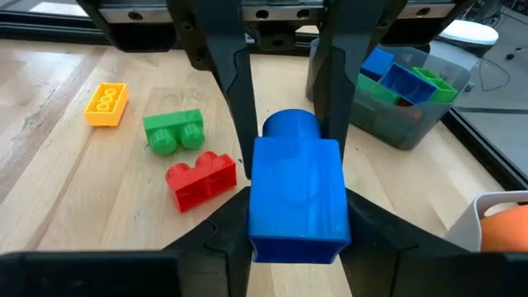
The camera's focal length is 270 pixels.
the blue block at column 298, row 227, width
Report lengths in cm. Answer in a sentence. My estimate is 3.1 cm.
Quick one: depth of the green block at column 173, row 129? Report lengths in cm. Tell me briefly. Close to 29.1 cm.
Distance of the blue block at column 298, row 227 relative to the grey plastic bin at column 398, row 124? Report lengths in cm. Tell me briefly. About 30.8 cm.
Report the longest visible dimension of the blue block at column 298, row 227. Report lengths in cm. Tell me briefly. 5.9 cm, roughly.
